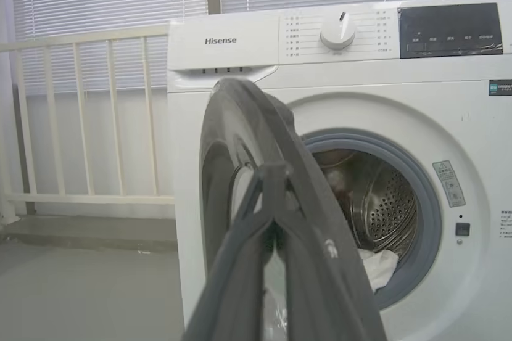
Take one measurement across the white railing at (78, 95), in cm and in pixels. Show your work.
Physical size: about 88.2 cm
Edges: (72, 35), (90, 203)
Size in the image = sqrt((90 - 72)^2 + (203 - 35)^2) = 169 px
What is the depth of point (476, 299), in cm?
49.8
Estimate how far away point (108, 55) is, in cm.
148.4
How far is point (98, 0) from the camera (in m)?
1.628
